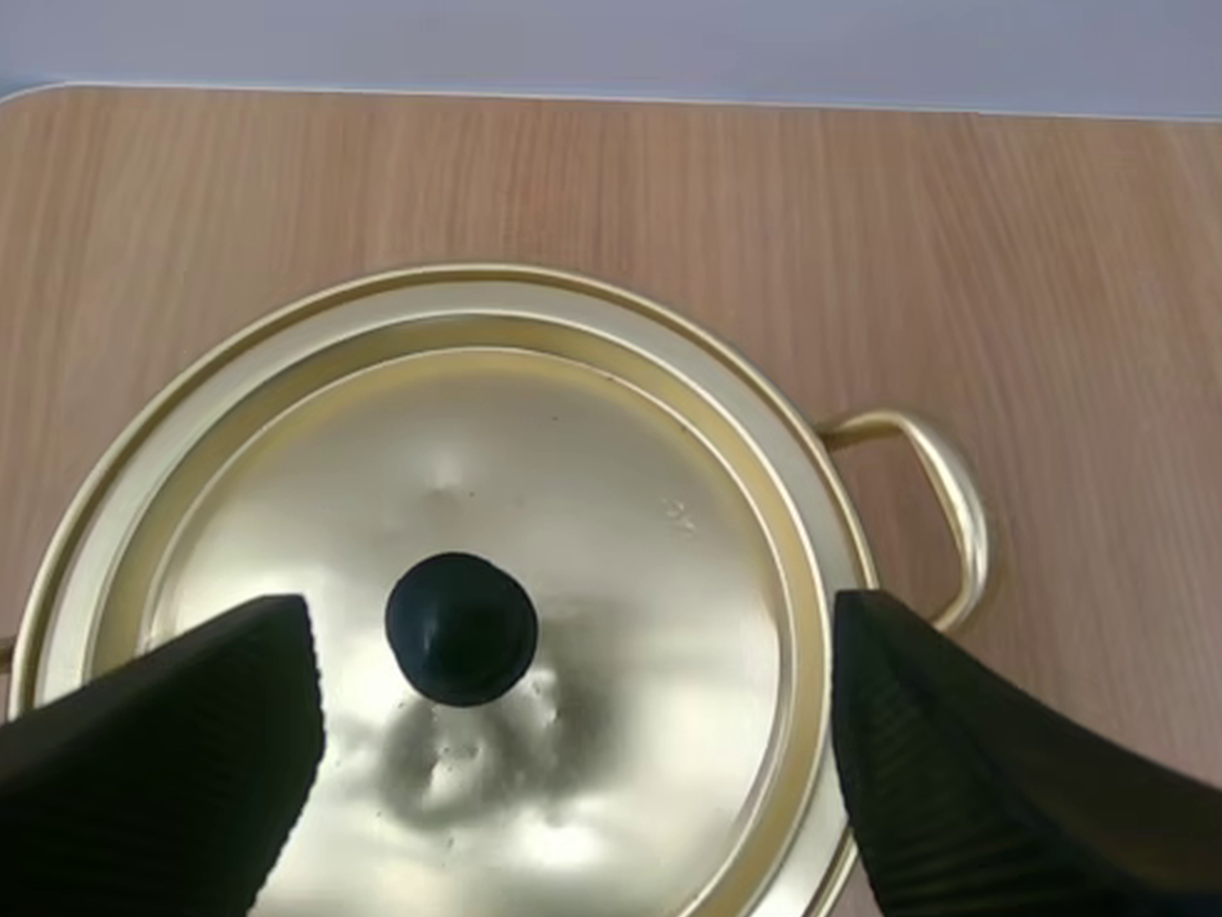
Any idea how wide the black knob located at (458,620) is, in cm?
2.5 cm

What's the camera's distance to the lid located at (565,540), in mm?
203 mm

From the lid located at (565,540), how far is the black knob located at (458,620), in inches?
1.5 in

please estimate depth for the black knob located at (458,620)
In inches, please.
6.7 in

